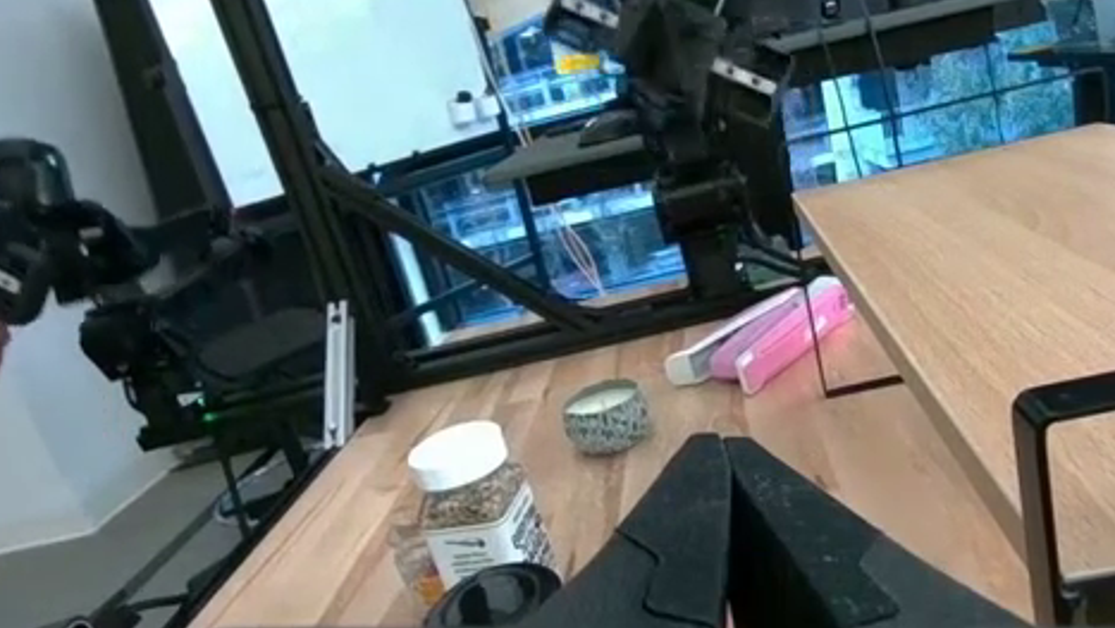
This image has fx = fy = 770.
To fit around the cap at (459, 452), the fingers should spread 4.2 centimeters.
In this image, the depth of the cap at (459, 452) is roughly 35.2 centimeters.
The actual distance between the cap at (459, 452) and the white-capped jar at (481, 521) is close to 3.3 centimeters.
